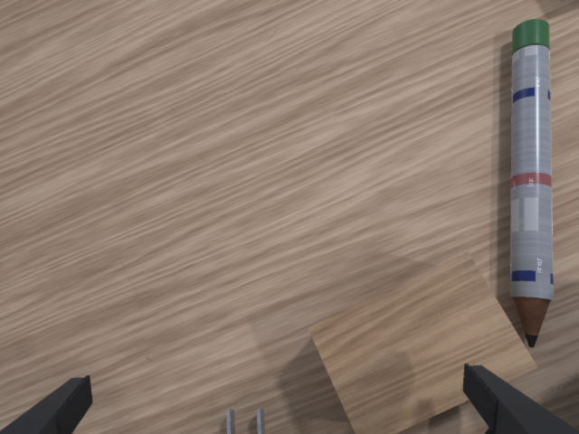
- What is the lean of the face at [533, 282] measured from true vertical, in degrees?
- approx. 77 deg
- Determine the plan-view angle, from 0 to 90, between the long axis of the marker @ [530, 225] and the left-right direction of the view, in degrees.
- approx. 83 deg
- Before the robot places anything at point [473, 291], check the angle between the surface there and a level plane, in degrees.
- approx. 0 deg
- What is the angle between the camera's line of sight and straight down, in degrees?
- approx. 18 deg
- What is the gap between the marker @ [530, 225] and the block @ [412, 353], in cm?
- approx. 1.0 centimeters
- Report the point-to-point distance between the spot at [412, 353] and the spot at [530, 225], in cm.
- approx. 7.5 centimeters
